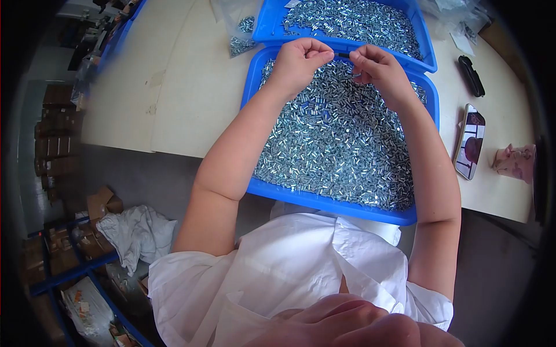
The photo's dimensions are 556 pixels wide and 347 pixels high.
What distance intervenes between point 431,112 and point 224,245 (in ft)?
1.39

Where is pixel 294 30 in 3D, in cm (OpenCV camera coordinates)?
(4.6, -33.6, 29.0)

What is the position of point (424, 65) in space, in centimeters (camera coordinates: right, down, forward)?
(30.2, -23.4, 20.2)

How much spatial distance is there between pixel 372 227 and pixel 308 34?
46.7 cm

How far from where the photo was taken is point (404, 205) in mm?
273

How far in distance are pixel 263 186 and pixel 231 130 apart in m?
0.13

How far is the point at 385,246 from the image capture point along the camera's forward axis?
0.23 meters

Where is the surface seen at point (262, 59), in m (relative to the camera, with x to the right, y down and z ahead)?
(-0.023, -0.242, 0.295)

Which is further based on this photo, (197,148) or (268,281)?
(197,148)

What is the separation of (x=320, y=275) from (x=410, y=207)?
23.3 cm

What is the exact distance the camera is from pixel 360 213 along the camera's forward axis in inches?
11.43

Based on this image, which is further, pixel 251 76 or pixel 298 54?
pixel 251 76

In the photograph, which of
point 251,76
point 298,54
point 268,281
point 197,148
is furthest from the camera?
point 197,148

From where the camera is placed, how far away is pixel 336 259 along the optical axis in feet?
0.67

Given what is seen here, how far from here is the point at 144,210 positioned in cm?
148.4

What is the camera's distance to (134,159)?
1523 mm

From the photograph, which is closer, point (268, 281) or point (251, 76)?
point (268, 281)

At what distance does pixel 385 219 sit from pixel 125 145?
2.776ft

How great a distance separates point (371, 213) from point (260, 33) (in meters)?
0.44

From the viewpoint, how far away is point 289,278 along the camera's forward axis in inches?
7.39

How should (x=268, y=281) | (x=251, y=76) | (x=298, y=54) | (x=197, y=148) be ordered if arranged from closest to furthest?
(x=268, y=281) < (x=298, y=54) < (x=251, y=76) < (x=197, y=148)

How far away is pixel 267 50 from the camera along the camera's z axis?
29.1cm

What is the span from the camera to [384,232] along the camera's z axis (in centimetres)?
38.2
